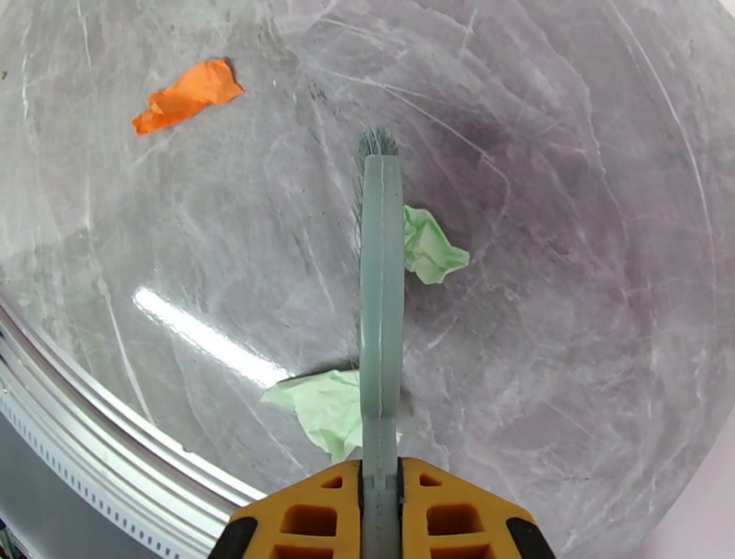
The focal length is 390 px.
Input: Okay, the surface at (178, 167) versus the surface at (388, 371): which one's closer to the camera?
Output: surface at (388, 371)
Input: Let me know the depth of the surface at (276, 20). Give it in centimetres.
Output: 22.0
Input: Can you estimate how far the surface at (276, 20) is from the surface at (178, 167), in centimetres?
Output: 12.5
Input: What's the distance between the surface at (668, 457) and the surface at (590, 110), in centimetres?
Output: 32.3
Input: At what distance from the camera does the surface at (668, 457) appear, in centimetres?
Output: 25.8
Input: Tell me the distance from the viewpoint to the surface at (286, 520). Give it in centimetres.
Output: 6.6
